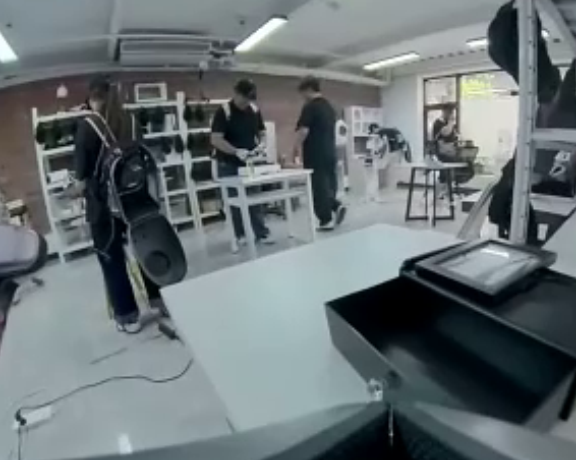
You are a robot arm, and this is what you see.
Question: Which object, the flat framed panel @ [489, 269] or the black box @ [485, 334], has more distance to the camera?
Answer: My answer is the flat framed panel.

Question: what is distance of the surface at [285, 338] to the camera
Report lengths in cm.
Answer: Approximately 38.4 centimeters.

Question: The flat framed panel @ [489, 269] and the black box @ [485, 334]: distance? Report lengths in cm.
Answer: ~8.4 centimeters

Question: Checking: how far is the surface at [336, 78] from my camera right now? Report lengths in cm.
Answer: The surface at [336, 78] sits about 526.3 centimeters away.

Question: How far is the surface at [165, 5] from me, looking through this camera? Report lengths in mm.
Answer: About 3323 millimeters from the camera.

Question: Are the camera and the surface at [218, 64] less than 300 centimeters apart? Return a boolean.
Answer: False

